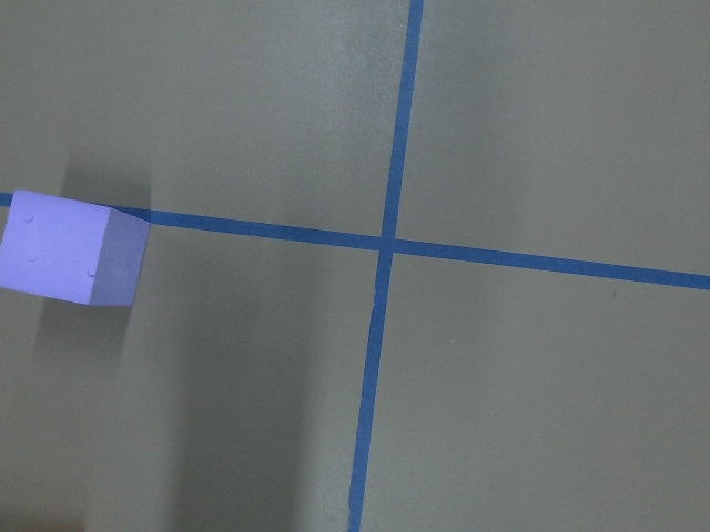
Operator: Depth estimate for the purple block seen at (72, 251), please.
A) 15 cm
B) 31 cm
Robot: B
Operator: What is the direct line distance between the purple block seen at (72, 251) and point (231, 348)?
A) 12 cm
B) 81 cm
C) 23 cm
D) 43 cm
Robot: A
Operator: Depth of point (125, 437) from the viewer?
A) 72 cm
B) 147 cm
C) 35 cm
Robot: C
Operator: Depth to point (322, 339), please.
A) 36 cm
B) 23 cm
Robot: A
